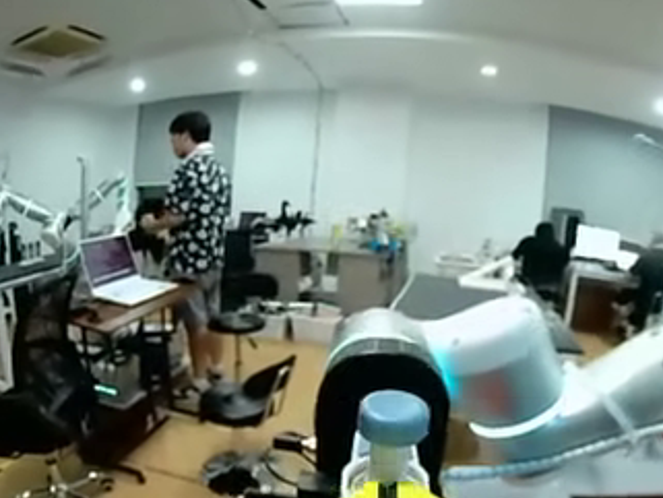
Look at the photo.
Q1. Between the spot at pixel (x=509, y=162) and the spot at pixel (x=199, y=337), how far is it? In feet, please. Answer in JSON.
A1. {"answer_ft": 12.5}

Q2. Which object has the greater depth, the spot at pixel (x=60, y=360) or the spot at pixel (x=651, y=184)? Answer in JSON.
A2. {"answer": "spot at pixel (x=651, y=184)"}

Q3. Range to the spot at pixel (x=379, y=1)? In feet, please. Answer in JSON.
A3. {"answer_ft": 8.9}

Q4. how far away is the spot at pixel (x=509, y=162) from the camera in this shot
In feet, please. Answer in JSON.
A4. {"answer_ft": 15.1}

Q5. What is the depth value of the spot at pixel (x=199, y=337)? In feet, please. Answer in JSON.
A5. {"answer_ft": 7.8}

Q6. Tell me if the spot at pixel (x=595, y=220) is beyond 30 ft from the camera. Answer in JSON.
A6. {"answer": false}

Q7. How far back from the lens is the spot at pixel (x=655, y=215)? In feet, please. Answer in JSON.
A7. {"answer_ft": 13.7}

